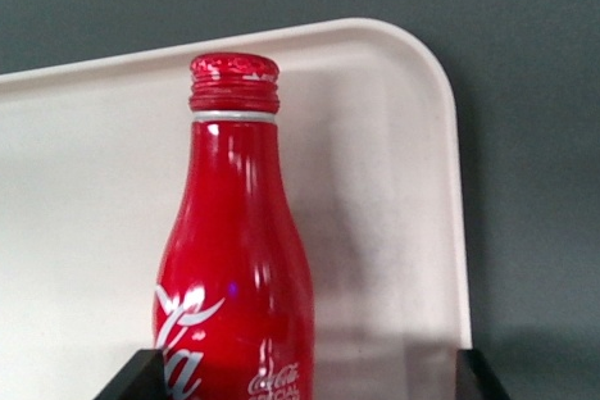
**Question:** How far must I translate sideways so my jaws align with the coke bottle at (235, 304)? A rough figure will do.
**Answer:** Left: 0.02 m.

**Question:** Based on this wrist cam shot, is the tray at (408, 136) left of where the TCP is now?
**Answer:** No.

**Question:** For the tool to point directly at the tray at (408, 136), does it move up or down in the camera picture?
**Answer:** Up.

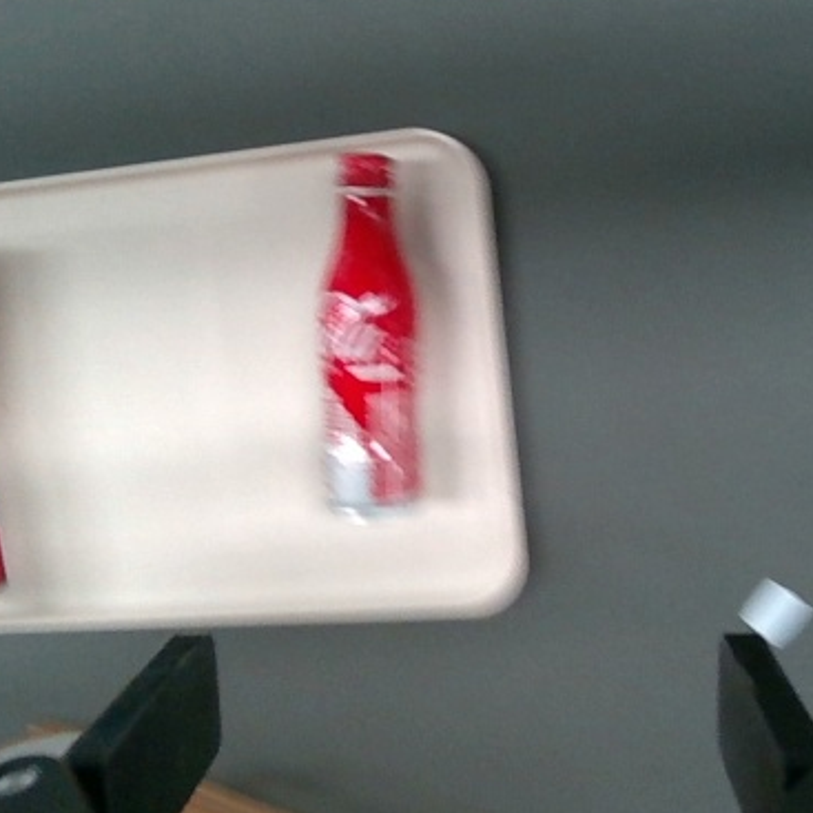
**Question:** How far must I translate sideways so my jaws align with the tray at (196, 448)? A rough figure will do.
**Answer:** Left: 0.18 m.

